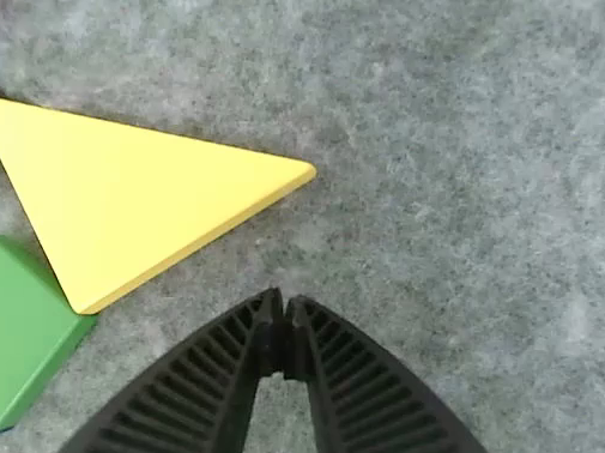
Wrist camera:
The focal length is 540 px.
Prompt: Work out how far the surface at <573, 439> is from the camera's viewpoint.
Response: About 12.6 centimetres

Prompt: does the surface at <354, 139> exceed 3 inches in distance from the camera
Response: Yes

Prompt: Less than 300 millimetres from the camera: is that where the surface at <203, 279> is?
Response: Yes

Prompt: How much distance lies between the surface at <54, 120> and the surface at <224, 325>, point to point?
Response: About 7.4 centimetres

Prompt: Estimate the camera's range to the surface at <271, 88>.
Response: About 14.6 centimetres

